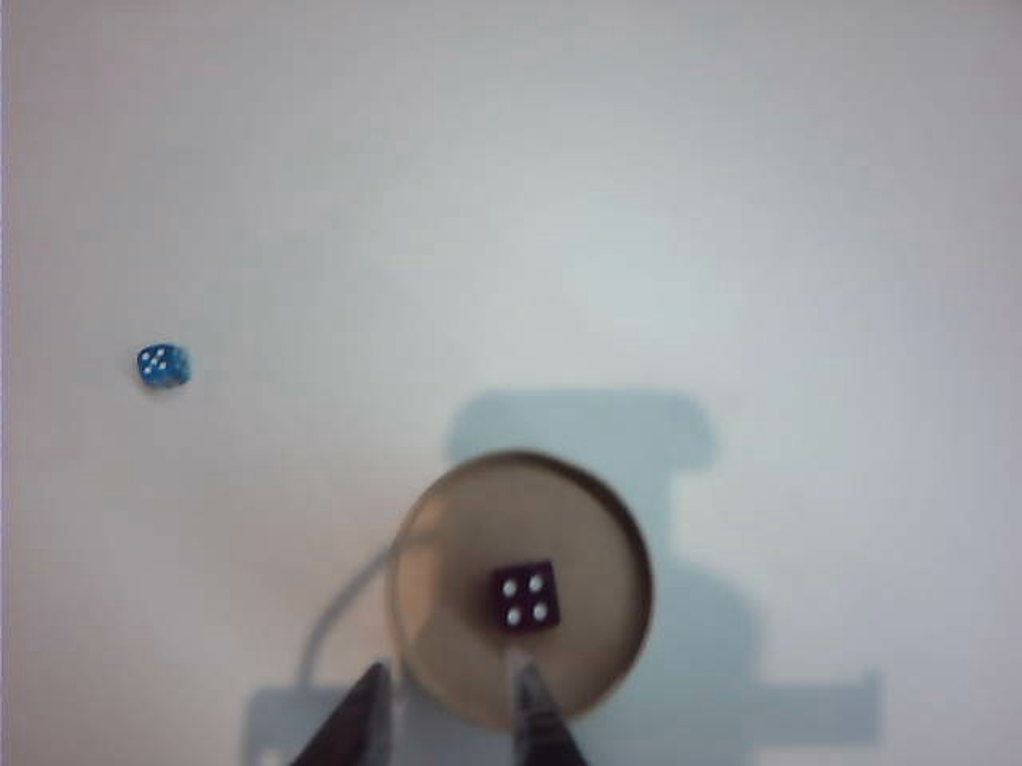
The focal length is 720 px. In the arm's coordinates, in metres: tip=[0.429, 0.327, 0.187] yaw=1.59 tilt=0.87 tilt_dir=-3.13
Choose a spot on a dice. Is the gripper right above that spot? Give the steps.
Dice: pixel (526, 596)
Spot straight below the gripper: (473, 650)
Gap right in the picture ≈ 0.010 m
Gap up in the picture ≈ 0.010 m
Picture right, in the arm's axes = (cos(yaw), sin(yaw)) = (cos(1.59), sin(1.59)) = (-0.019, 1.000)
Picture up, in the arm's axes = (-sin(yaw), cos(yaw)) = (-1.000, -0.019)
Move = gap right × picture right + gap up × picture up = 0.010 × (-0.019, 1.000) + 0.010 × (-1.000, -0.019) = (-0.010, 0.010) m
New position = tip + move = (0.429, 0.327) + (-0.010, 0.010) = (0.419, 0.337) m
Length of the move = √((-0.010)² + 0.010²) = 0.014 m
Lined up (within 0.02 m)? 0.014 < 0.02, so yes
